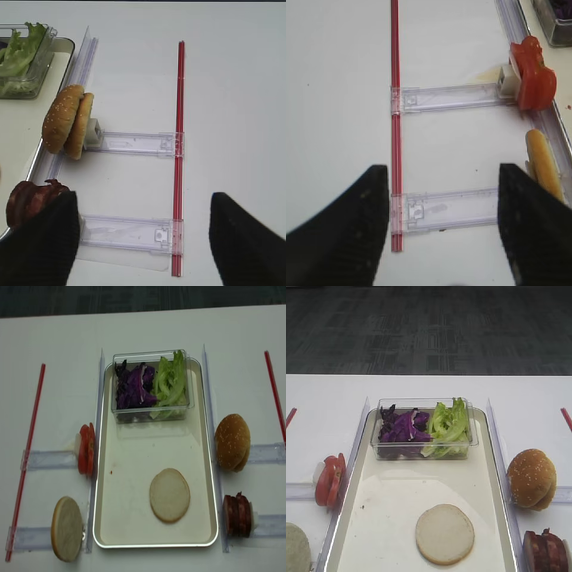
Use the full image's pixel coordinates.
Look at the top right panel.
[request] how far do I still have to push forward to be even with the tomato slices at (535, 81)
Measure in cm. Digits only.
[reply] 24.0
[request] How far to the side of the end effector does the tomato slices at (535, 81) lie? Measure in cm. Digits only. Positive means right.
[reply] +10.1
